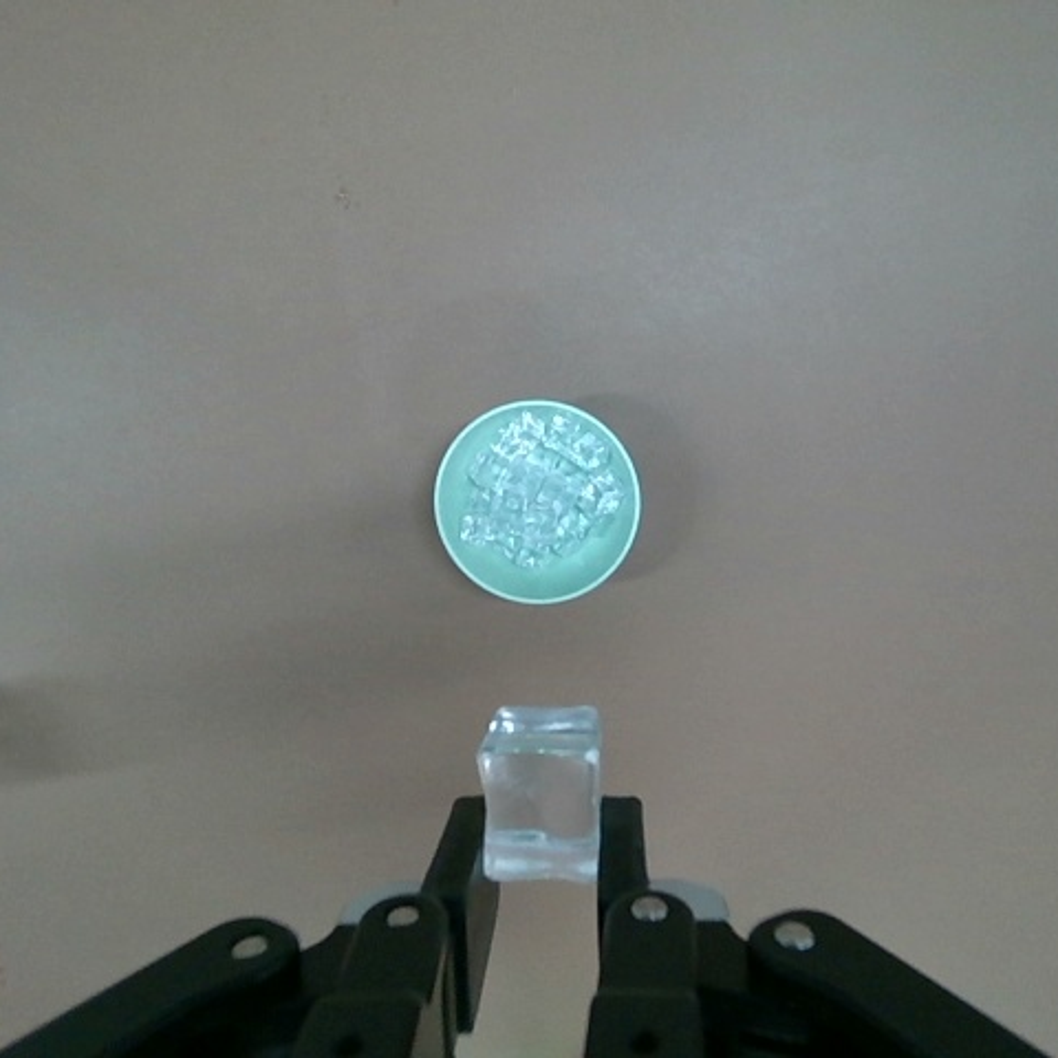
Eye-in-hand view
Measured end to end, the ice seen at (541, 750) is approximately 0.033 meters.
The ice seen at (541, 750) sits 0.169 meters from the camera.
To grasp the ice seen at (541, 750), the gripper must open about 0.023 meters.
